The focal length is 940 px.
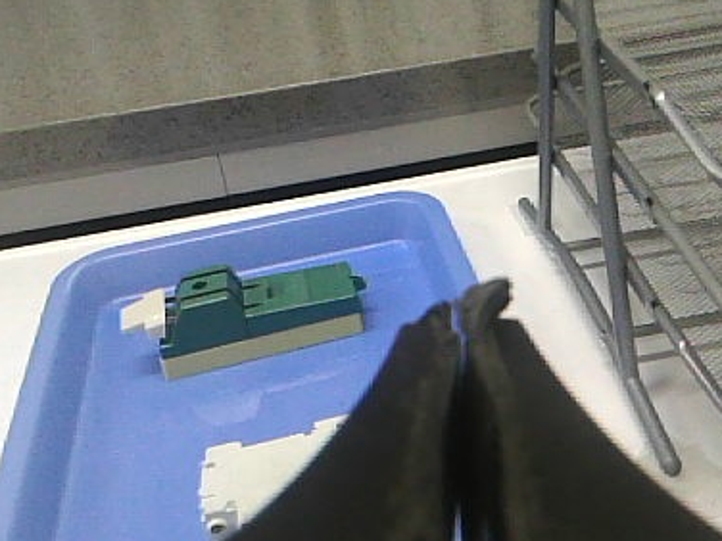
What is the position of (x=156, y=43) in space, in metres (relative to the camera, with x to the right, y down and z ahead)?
(-0.182, -0.203, 0.848)

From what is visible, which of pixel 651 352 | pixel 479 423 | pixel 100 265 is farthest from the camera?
pixel 100 265

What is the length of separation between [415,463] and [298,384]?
47.9cm

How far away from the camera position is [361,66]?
2.394 ft

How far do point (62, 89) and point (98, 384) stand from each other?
29.3 cm

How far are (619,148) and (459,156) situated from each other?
0.317m

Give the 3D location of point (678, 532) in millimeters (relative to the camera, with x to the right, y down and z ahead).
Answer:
(23, 19, 70)

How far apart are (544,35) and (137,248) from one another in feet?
1.033

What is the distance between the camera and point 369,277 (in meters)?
0.645

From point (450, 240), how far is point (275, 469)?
217 millimetres

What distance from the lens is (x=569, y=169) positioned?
0.578 m

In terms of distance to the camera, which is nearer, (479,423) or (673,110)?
(479,423)

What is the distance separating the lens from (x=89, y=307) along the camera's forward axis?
25.39 inches

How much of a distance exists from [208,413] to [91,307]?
0.464 feet

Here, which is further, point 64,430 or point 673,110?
point 64,430

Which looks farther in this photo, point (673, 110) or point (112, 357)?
point (112, 357)

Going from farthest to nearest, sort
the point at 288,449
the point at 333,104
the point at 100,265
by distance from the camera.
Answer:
the point at 333,104, the point at 100,265, the point at 288,449

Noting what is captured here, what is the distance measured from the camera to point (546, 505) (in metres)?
0.074

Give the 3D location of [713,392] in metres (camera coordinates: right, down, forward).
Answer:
(0.156, 0.054, 0.415)

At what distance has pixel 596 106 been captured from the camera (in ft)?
1.471

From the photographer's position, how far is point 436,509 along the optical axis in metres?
0.080

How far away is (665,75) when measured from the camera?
0.491 metres

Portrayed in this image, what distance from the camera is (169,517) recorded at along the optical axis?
49.3cm
